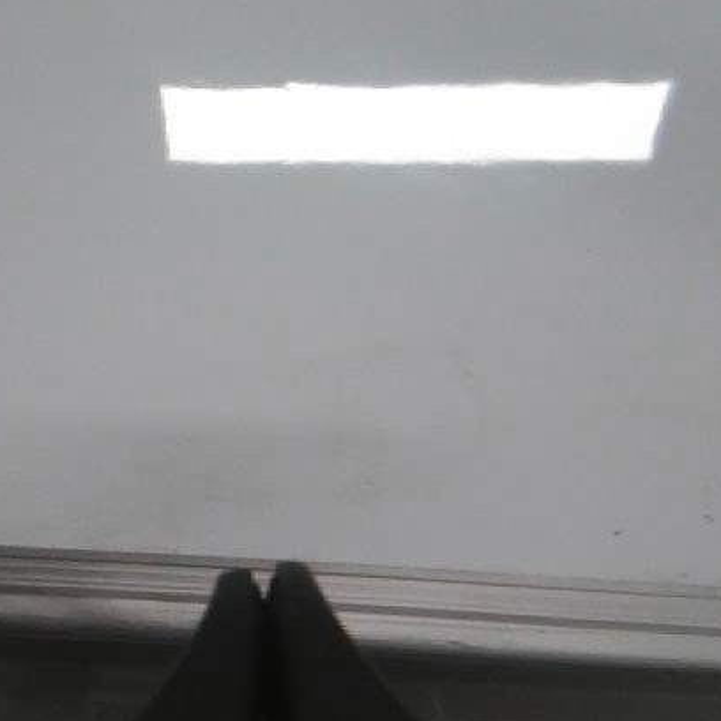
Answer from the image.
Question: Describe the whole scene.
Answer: A smooth, pale grey panel fills most of the view, with a bright white strip of reflected light near the top and a few faint smudges and dark specks. A ridged, metallic-looking edge runs along its bottom, with a darker area beneath. Two dark, tapered gripper fingers sit close together at the bottom, left of centre.

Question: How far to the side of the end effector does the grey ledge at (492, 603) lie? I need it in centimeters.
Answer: It comes to 5.3 cm to the right.

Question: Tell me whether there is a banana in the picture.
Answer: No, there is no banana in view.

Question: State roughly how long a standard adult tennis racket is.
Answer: A standard adult tennis racket is about 69 centimetres (27 inches) long.

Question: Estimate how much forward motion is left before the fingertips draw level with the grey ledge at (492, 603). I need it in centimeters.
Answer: 7.4 cm or so.

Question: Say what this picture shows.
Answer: It shows a glossy, pale grey surface with a bright reflection on it and a ridged metallic edge below, with dark gripper fingertips in front.

